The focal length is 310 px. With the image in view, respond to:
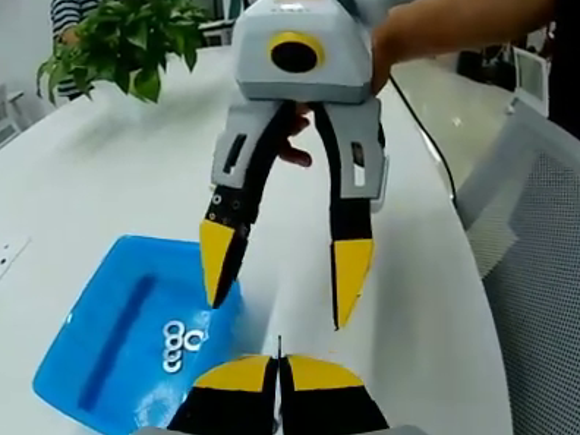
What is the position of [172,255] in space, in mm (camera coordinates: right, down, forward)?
(-103, 34, 257)

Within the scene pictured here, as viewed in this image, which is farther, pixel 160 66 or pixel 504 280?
pixel 160 66

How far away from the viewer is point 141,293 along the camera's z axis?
10.48 inches

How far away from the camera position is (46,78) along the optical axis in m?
0.43

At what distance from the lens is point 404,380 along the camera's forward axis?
20.3 cm

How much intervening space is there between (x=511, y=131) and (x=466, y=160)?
213.7 centimetres

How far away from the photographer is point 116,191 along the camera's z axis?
16.17 inches

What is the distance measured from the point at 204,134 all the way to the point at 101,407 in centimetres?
49.1

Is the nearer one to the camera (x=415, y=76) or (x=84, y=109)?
(x=84, y=109)

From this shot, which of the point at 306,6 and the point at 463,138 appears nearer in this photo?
the point at 306,6

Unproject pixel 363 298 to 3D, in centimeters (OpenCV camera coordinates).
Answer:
(6.7, 7.2, 26.7)

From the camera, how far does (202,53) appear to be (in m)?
1.47

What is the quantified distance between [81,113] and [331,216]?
975mm

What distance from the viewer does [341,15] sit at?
0.12 metres

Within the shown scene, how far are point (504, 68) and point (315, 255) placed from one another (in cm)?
554.2

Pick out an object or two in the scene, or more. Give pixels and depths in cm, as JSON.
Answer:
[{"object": "container", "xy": [101, 355], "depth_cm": 20.8}, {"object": "plant", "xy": [126, 38], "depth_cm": 43.9}]

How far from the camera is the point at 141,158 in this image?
490 mm

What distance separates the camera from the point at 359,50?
0.13 metres
